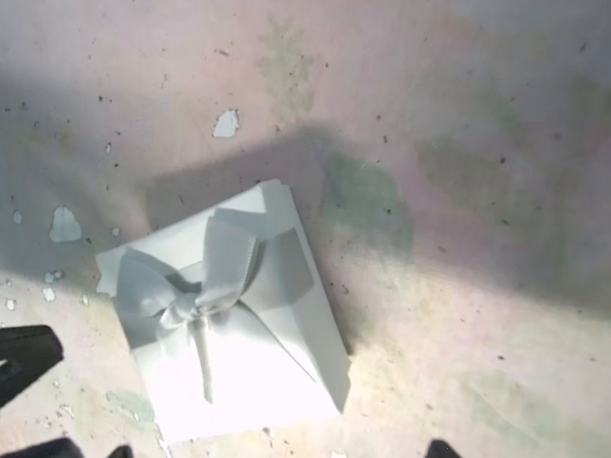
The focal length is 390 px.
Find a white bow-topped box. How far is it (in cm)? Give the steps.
Location: (213, 286)
Opposite edges: (186, 219), (259, 428)
Apparent span = √((259 - 186)² + (428 - 219)²) = 221 px
Actual span ≈ 7.0 cm
Distance from the camera = focal length · actual span / apparent span = 390 · 7.0 / 221 = 12.4 cm
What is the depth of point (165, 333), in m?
0.136
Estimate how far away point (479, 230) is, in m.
0.132
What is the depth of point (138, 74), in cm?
16.7
